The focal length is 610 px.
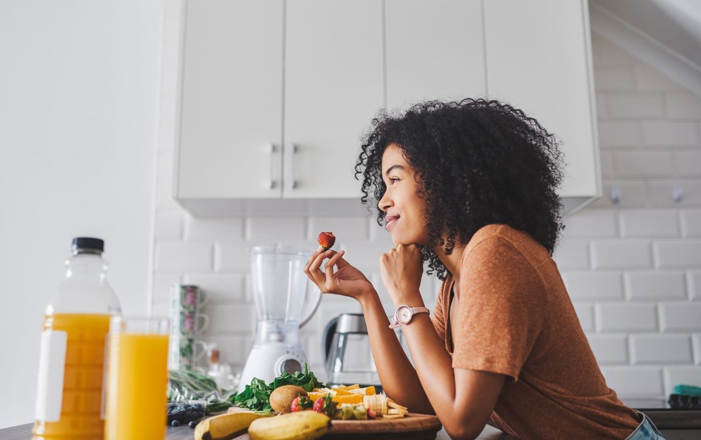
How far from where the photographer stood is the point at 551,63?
220 cm

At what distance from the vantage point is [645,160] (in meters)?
2.46

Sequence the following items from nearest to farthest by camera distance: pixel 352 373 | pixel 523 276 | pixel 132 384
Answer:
pixel 132 384 < pixel 523 276 < pixel 352 373

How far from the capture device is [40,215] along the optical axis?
240cm

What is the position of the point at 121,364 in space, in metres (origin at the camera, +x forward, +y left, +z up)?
(0.68, 0.26, -0.16)

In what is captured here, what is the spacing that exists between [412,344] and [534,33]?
1.56 m

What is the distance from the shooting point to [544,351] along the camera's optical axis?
3.37 feet

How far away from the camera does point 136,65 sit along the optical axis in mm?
2535

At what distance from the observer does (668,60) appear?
8.20 feet

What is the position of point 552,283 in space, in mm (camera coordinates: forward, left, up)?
(1025, -341, -107)

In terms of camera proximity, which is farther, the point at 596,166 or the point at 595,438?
the point at 596,166

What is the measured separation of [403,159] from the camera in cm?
134

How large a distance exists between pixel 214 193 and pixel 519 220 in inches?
48.6

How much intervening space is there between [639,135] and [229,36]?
167 centimetres

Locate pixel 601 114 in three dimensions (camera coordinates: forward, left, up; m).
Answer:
(2.48, -1.03, 0.43)

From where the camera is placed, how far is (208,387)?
1606 millimetres

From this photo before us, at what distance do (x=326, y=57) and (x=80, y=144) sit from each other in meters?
1.08

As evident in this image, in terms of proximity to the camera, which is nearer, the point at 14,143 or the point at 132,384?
the point at 132,384

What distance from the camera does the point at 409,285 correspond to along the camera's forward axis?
1.21 meters

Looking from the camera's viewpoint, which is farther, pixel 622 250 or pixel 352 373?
pixel 622 250

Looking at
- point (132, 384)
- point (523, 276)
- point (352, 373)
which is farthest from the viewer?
point (352, 373)

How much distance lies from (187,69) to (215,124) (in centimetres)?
23

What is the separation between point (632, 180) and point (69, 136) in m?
2.29
